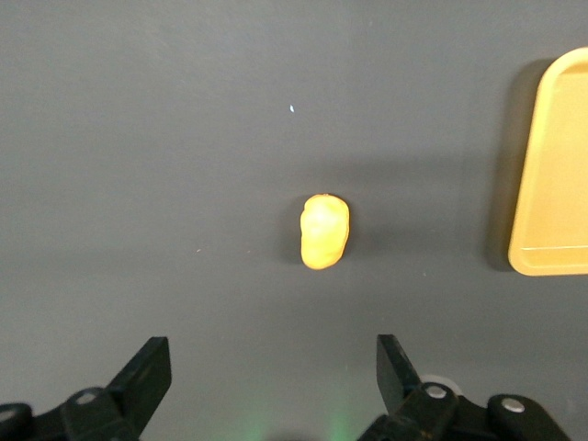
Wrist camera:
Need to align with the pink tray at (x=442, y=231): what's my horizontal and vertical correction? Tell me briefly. I don't see the pink tray anywhere in the frame.
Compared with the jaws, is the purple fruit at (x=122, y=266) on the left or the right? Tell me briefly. I don't see the purple fruit anywhere in the frame.
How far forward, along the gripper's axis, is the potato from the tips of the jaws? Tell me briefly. Approximately 24.7 centimetres.
